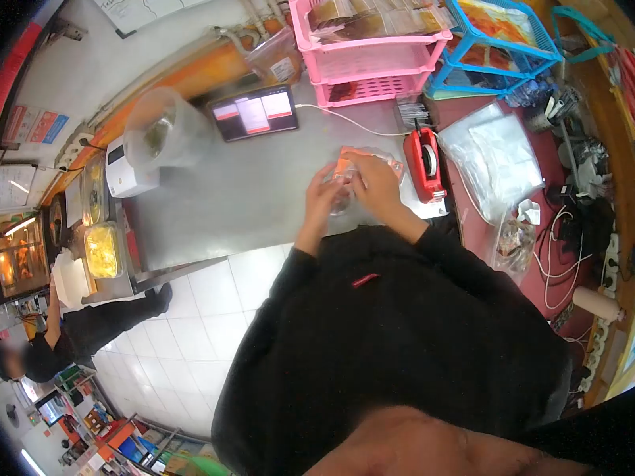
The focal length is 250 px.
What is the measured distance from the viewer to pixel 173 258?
0.81 meters

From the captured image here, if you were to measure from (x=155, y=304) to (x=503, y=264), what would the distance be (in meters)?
2.41

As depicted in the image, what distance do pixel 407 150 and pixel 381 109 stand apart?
0.466 feet

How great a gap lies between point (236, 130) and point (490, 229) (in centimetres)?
82.9

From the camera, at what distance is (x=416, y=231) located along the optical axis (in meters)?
0.40

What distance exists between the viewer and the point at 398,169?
1.976 feet

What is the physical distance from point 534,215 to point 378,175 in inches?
22.60

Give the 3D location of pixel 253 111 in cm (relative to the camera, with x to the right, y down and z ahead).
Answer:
(-19.2, -37.4, 63.5)

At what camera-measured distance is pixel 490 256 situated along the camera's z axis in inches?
23.39

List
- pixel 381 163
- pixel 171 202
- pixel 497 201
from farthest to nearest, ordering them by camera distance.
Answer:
pixel 171 202, pixel 497 201, pixel 381 163

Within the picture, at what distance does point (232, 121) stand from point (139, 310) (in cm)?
218.2

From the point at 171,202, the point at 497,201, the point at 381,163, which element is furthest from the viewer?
the point at 171,202

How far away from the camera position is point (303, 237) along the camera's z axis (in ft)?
1.49

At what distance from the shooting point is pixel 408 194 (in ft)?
2.30

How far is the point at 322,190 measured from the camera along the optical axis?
0.46m

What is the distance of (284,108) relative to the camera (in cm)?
62.1

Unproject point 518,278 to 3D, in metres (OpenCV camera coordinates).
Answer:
(0.611, 0.121, 0.548)

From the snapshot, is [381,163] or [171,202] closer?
[381,163]

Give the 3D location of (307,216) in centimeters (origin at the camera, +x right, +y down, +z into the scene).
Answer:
(-1.8, -4.1, 46.0)

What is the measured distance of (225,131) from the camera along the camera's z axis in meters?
0.68

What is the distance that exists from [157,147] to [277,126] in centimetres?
41.1

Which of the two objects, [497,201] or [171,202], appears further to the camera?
[171,202]
